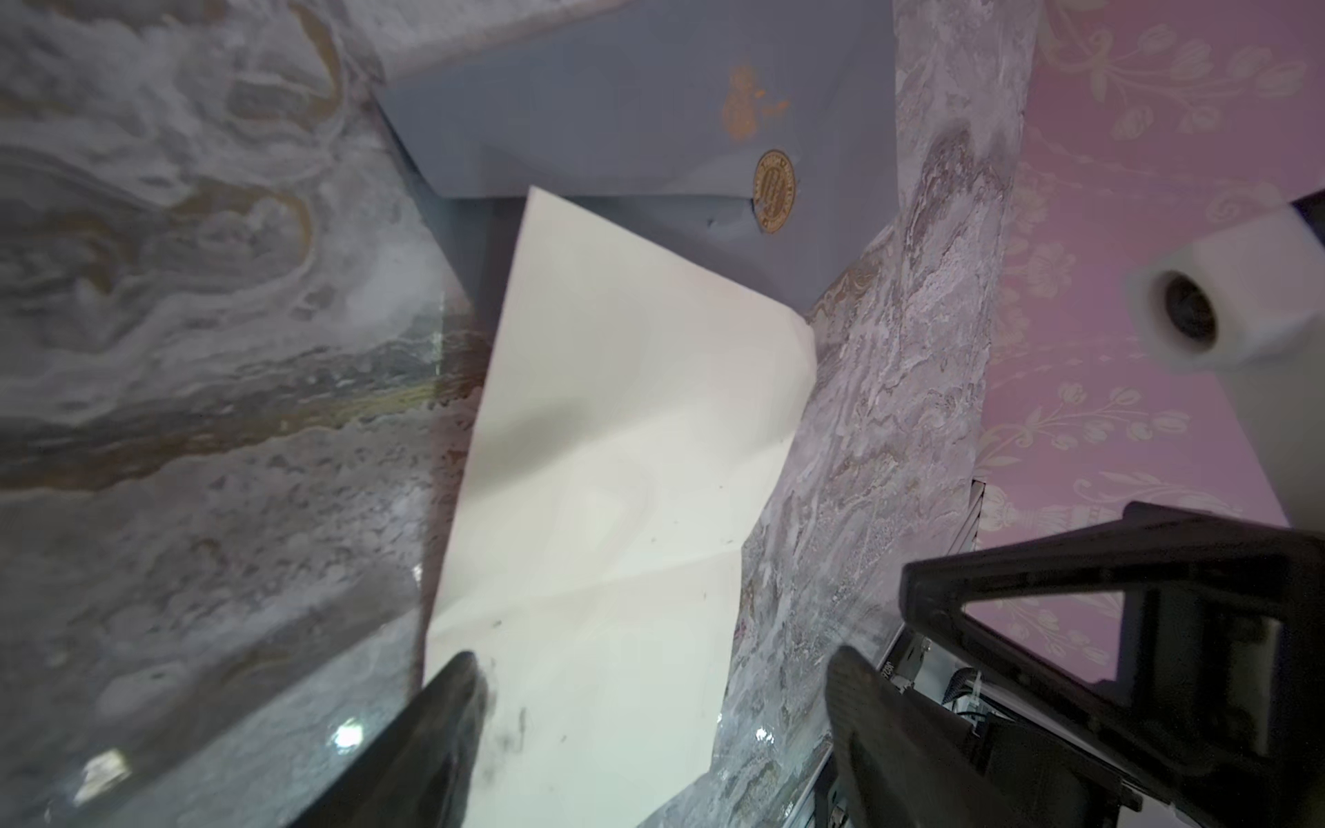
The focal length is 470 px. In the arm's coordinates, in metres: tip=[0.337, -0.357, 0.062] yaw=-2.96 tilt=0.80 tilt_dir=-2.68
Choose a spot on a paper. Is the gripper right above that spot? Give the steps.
Paper: pixel (651, 372)
Going straight down, the gripper lands at: (541, 572)
Gap right in the picture ≈ 0.034 m
Gap up in the picture ≈ 0.048 m
Picture right, in the arm's axes = (cos(yaw), sin(yaw)) = (cos(-2.96), sin(-2.96)) = (-0.984, -0.181)
Picture up, in the arm's axes = (-sin(yaw), cos(yaw)) = (0.181, -0.984)
Move = gap right * picture right + gap up * picture up = 0.034 * (-0.984, -0.181) + 0.048 * (0.181, -0.984) = (-0.025, -0.053) m
New position = tip + move = (0.337, -0.357) + (-0.025, -0.053) = (0.312, -0.410) m
Distance to move = sqrt((-0.025)^2 + (-0.053)^2) = 0.059 m
Lined up (within 0.02 m)? 0.059 >= 0.02, so no
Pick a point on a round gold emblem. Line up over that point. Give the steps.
Round gold emblem: pixel (775, 176)
Going straight down, the gripper lands at: (541, 572)
Gap right in the picture ≈ 0.103 m
Gap up in the picture ≈ 0.104 m
Picture right, in the arm's axes = (cos(yaw), sin(yaw)) = (cos(-2.96), sin(-2.96)) = (-0.984, -0.181)
Picture up, in the arm's axes = (-sin(yaw), cos(yaw)) = (0.181, -0.984)
Move = gap right * picture right + gap up * picture up = 0.103 * (-0.984, -0.181) + 0.104 * (0.181, -0.984) = (-0.083, -0.121) m
New position = tip + move = (0.337, -0.357) + (-0.083, -0.121) = (0.254, -0.478) m
Distance to move = sqrt((-0.083)^2 + (-0.121)^2) = 0.147 m
Lined up already (within 0.02 m)? 0.147 >= 0.02, so no
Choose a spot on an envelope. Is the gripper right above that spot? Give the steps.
Envelope: pixel (701, 119)
Going straight down, the gripper lands at: (541, 572)
Gap right in the picture ≈ 0.063 m
Gap up in the picture ≈ 0.114 m
Picture right, in the arm's axes = (cos(yaw), sin(yaw)) = (cos(-2.96), sin(-2.96)) = (-0.984, -0.181)
Picture up, in the arm's axes = (-sin(yaw), cos(yaw)) = (0.181, -0.984)
Move = gap right * picture right + gap up * picture up = 0.063 * (-0.984, -0.181) + 0.114 * (0.181, -0.984) = (-0.041, -0.124) m
New position = tip + move = (0.337, -0.357) + (-0.041, -0.124) = (0.296, -0.481) m
Distance to move = sqrt((-0.041)^2 + (-0.124)^2) = 0.131 m
Lined up (within 0.02 m)? 0.131 >= 0.02, so no
